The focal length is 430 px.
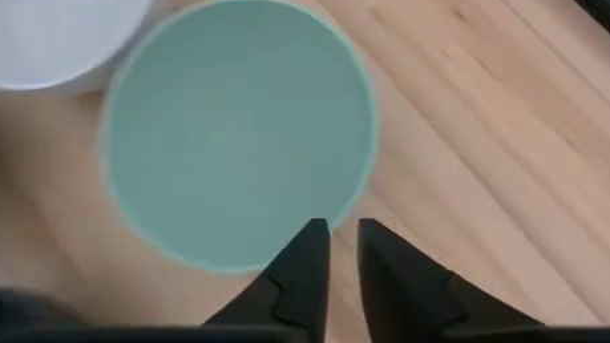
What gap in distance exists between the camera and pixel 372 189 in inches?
11.45

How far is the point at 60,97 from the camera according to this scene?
32.9cm

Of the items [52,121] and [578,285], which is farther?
[52,121]

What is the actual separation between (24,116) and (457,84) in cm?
32.4

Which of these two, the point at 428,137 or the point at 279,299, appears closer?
the point at 279,299

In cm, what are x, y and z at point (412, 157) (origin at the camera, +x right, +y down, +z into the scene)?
(7.2, -0.9, 29.1)

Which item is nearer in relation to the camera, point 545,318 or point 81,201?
point 545,318

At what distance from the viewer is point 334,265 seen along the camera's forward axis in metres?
0.287

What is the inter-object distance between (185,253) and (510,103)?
0.229 meters

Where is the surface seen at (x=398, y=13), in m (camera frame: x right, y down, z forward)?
(0.067, -0.113, 0.307)

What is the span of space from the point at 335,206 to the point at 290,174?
1.68 inches

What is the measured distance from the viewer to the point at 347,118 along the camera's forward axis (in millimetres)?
248

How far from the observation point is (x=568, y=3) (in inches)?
11.60

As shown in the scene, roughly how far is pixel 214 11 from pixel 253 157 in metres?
0.091

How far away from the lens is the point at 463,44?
298 millimetres

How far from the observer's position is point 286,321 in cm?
5.9

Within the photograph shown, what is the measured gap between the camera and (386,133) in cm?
29.5

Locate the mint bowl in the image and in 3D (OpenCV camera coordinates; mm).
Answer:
[242, 132], at (-40, -25, 279)
